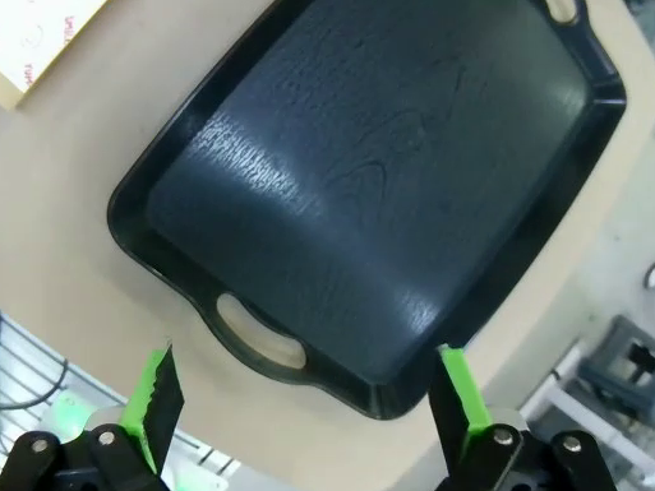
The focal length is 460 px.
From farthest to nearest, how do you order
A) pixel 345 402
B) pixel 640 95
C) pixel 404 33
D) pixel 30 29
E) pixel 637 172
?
pixel 637 172
pixel 640 95
pixel 345 402
pixel 404 33
pixel 30 29

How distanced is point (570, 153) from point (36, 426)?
0.64 meters

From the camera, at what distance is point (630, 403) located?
1518 millimetres

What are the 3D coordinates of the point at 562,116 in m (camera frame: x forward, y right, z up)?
(0.378, 0.217, 0.116)

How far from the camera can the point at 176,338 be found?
1.084 feet

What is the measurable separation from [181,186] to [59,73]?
0.12 meters

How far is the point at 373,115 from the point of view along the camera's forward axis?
326 millimetres

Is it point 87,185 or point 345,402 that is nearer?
point 87,185

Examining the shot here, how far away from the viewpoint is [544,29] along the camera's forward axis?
35.4cm

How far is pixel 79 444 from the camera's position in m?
0.10

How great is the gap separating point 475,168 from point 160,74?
251 millimetres

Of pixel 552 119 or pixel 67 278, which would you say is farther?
pixel 552 119

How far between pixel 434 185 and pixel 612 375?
1832 mm

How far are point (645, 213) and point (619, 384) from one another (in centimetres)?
74.8

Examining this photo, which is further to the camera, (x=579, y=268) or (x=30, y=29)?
(x=579, y=268)

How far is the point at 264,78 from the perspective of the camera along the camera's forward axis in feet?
0.98

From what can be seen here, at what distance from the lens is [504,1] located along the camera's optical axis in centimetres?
33.7

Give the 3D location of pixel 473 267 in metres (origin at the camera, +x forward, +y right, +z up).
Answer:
(0.383, 0.124, -0.019)

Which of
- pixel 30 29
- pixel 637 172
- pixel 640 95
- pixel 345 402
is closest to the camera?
pixel 30 29

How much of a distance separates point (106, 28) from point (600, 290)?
2007mm

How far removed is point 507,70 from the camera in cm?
35.1

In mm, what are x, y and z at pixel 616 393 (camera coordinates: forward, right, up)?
(1597, 1200, -613)

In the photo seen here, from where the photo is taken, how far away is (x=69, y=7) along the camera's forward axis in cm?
25.3
